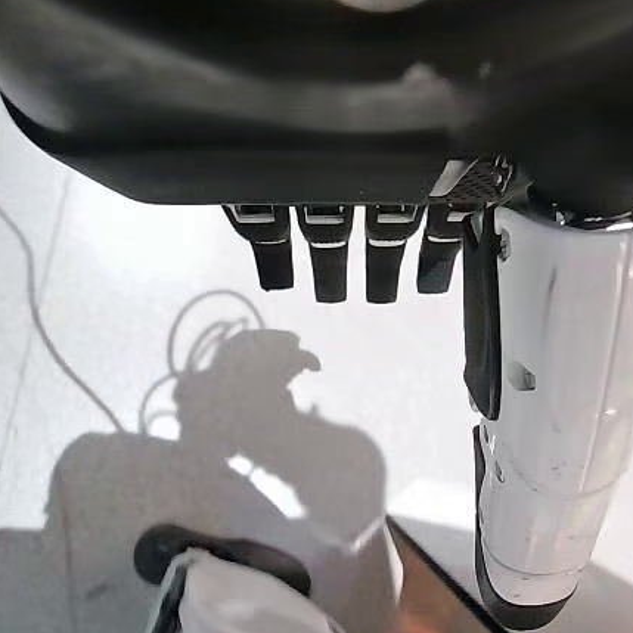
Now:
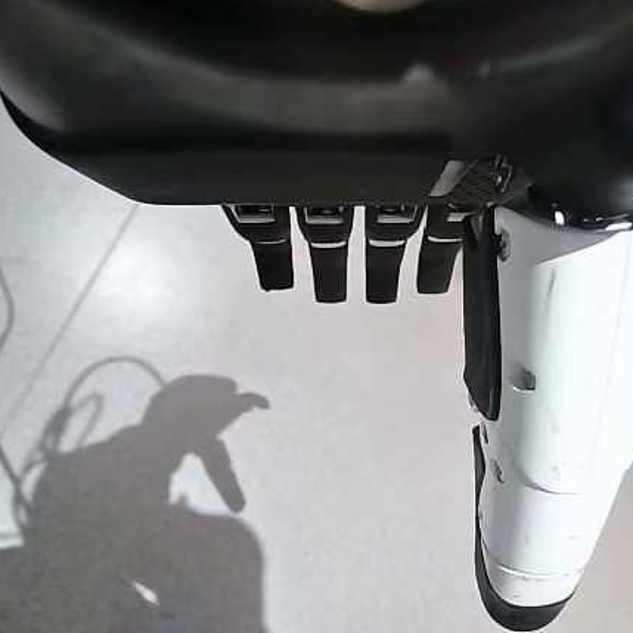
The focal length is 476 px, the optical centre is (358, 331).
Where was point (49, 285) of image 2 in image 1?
[30, 195]
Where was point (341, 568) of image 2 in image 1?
[383, 414]
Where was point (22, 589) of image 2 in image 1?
[90, 473]
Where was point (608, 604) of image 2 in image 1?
out of view
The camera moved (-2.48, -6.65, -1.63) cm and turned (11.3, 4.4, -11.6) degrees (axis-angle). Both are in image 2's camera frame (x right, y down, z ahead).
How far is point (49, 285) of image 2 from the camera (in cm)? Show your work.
Match in image 1: (30, 195)
Lens distortion: small
Corrected for the turn = (30, 195) rotated by (-11.3, -4.4, 11.6) degrees = (17, 221)
Parallax in y = 221 − 285 = -64 px
Pixels from centre = 221 − 331 = -110 px
Depth = (focal length × move down − pixels from centre × move ahead) ÷ parallax = (476 × (-6.65) − (-110) × (-1.63)) ÷ (-64) = (-3165.4 − 179.3) ÷ (-64) = -3344.7 ÷ (-64) = 52.3 cm
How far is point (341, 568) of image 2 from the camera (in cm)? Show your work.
Match in image 1: (383, 414)
Lens distortion: small
Corrected for the turn = (383, 414) rotated by (-11.3, -4.4, 11.6) degrees = (319, 515)
Parallax in y = 515 − 568 = -53 px
Pixels from centre = 515 − 331 = 184 px
Depth = (focal length × move down − pixels from centre × move ahead) ÷ parallax = (476 × (-6.65) − 184 × (-1.63)) ÷ (-53) = (-3165.4 − (-299.92)) ÷ (-53) = -2865.48 ÷ (-53) = 54.1 cm
